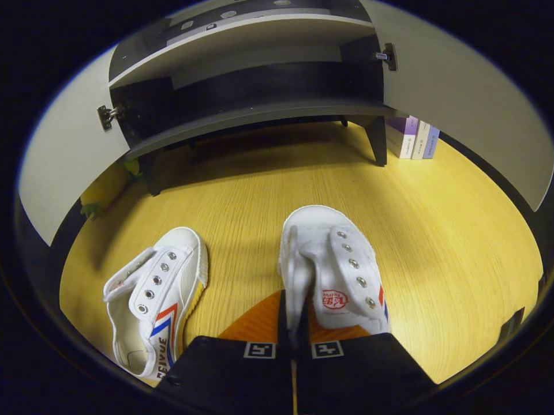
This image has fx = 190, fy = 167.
Query: please estimate depth for the surface at (333, 299)
(in cm)
Result: 10.1 cm.
Query: For my depth test, please say which of the surface at (217, 248) and the surface at (197, 261) is the farther object.
Result: The surface at (217, 248).
Query: Please report the distance between the lens and the surface at (175, 283). (in cm)
Result: 14.2 cm.
Query: How far into the scene is the surface at (299, 186), counting from the camera (cm)?
Result: 29.3 cm.
Query: Nearer to camera: the surface at (145, 150), or the surface at (283, 144)?
Result: The surface at (145, 150).
Query: distance between the surface at (333, 299) and the surface at (283, 144) (cm)?
Result: 40.3 cm.
